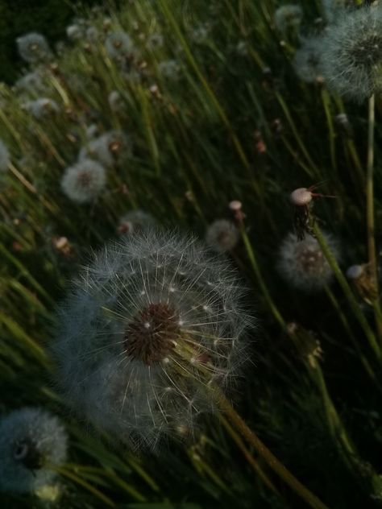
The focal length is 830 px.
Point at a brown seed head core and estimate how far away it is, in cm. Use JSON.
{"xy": [151, 333], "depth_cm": 17.8}
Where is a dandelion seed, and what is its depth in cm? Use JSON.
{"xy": [150, 337], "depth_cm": 17.8}
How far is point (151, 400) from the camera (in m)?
0.184
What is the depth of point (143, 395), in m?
0.185
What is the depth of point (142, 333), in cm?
18.0
